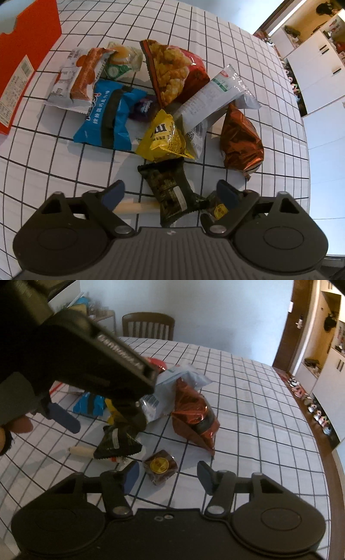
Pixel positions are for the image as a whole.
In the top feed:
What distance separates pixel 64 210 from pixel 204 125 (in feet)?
0.526

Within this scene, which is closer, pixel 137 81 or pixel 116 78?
pixel 116 78

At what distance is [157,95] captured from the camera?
16.7cm

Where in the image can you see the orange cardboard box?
[26,54]

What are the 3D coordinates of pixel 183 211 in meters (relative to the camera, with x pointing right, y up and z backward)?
(0.012, -0.065, -0.144)

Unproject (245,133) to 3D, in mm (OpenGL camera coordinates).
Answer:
(83, 11, -168)

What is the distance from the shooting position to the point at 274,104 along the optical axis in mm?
287

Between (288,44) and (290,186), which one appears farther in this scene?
(288,44)

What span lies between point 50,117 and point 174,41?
0.235 metres

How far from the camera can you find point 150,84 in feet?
0.687

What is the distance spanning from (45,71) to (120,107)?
0.152 meters

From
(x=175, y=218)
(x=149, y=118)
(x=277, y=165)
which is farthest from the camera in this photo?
(x=277, y=165)

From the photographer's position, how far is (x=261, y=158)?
162 mm

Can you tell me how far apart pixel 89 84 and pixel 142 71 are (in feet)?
0.277

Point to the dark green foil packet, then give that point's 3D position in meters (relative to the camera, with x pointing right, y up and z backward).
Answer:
(170, 194), at (0.000, -0.048, -0.147)

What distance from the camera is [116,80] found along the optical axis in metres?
0.184

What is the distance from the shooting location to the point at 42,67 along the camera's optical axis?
16.7cm

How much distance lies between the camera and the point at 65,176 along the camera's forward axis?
14.9cm

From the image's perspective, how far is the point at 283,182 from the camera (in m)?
0.242
